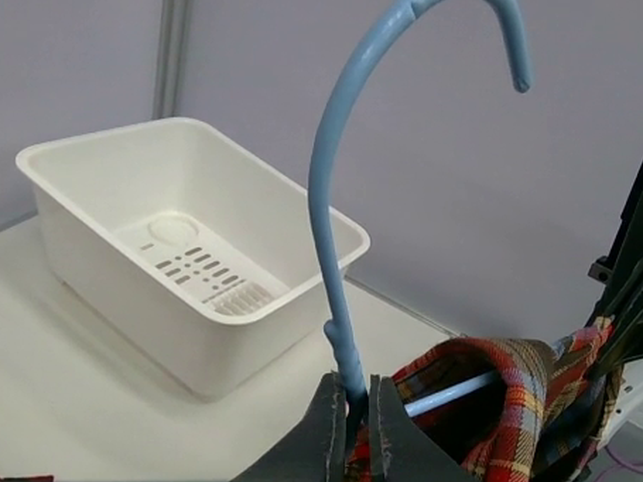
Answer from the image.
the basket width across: 14 inches.
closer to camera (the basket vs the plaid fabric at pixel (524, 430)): The plaid fabric.
